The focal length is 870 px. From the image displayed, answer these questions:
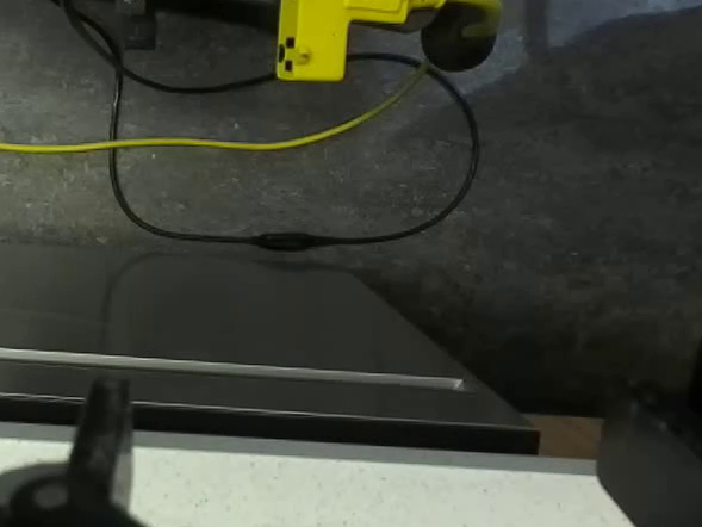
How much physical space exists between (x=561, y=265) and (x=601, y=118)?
0.785 ft

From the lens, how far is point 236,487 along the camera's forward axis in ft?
1.654

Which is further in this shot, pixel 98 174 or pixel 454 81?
pixel 454 81

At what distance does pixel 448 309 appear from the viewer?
4.877 ft

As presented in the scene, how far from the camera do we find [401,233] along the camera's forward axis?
1.449m

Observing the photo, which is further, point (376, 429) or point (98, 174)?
point (98, 174)

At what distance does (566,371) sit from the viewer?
5.078ft

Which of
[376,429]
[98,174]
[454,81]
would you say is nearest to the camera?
[376,429]

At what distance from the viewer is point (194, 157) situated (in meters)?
1.348

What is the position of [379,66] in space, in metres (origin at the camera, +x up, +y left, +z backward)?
(0.301, -0.039, -1.378)

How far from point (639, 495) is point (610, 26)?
1419 mm

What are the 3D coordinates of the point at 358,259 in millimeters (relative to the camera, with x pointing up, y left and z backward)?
(6, -8, -1441)

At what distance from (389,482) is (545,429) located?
7.30 inches

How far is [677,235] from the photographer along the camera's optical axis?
155.0 cm

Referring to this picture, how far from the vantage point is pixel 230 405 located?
1.794 ft

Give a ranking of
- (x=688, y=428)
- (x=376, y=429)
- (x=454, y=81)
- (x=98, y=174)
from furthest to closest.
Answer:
(x=454, y=81), (x=98, y=174), (x=376, y=429), (x=688, y=428)

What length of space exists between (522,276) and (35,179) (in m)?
0.800

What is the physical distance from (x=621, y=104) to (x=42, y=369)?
1.159 m

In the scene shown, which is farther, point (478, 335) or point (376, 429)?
point (478, 335)

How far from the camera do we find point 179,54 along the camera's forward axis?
1.303 meters

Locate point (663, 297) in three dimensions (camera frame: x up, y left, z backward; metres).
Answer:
(-0.058, -0.505, -1.562)

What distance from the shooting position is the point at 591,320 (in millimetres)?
1543

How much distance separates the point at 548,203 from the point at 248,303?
716mm
